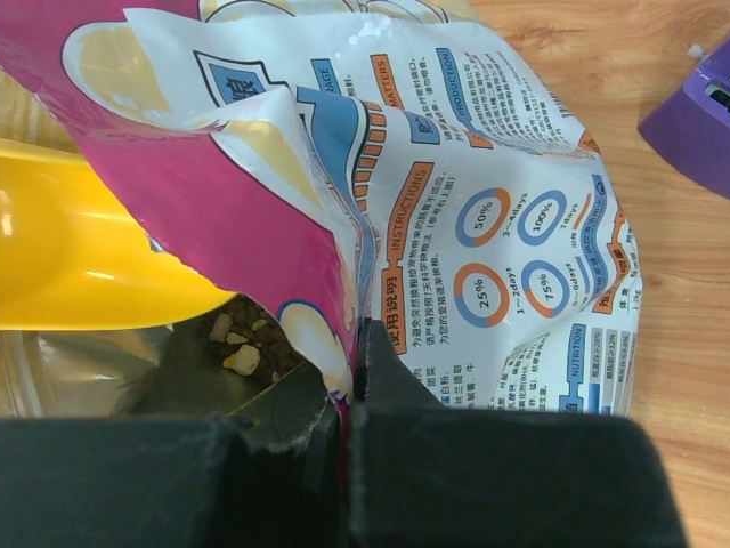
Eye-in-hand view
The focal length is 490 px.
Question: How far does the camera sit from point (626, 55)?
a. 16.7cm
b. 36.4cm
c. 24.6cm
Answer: b

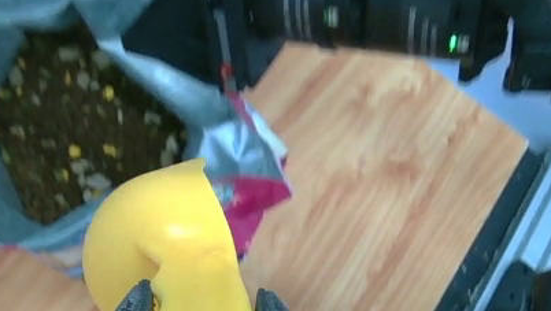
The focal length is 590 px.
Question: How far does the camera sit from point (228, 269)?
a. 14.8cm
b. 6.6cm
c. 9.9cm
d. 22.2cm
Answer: a

